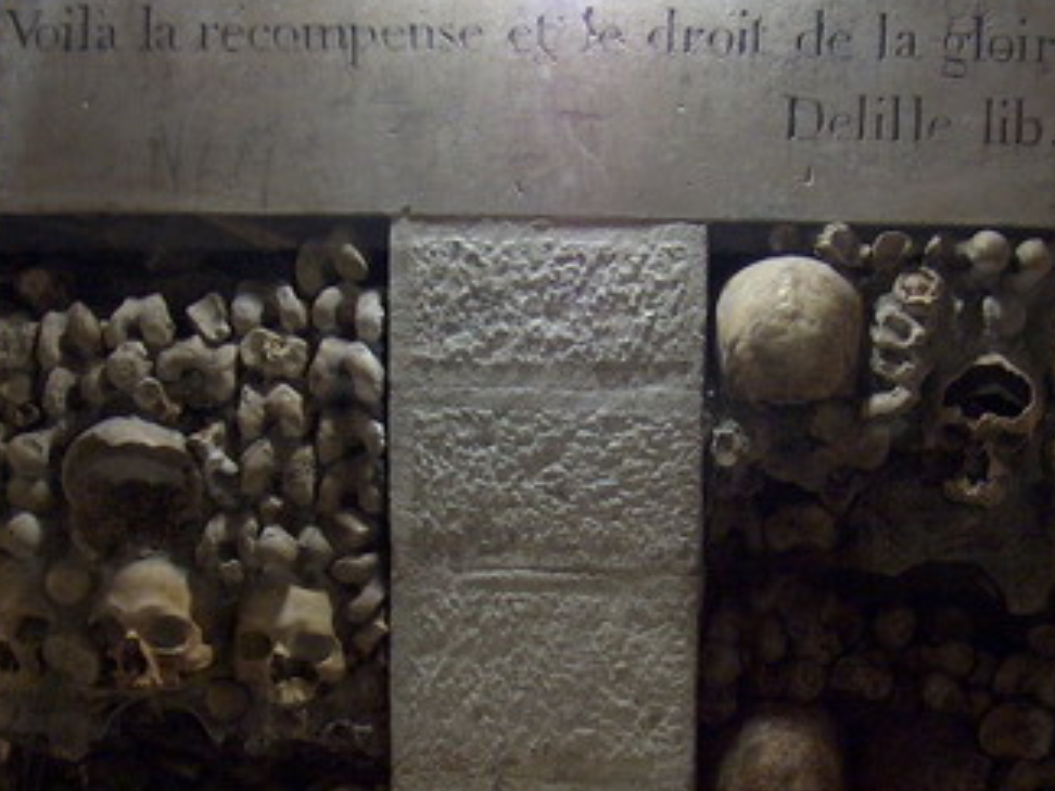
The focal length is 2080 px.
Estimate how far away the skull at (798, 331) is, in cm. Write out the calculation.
Endpoints: (714, 325), (865, 325)
Actual size ≈ 15.4 cm
Size in pixels = 865 - 714 = 151 px
Depth = focal length · actual size / size in pixels = 2080 · 15.4 / 151 = 212.1 cm
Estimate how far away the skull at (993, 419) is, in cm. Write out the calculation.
Endpoints: (985, 353), (985, 506)
Actual size ≈ 15.7 cm
Size in pixels = 506 - 353 = 153 px
Depth = focal length · actual size / size in pixels = 2080 · 15.7 / 153 = 213.4 cm
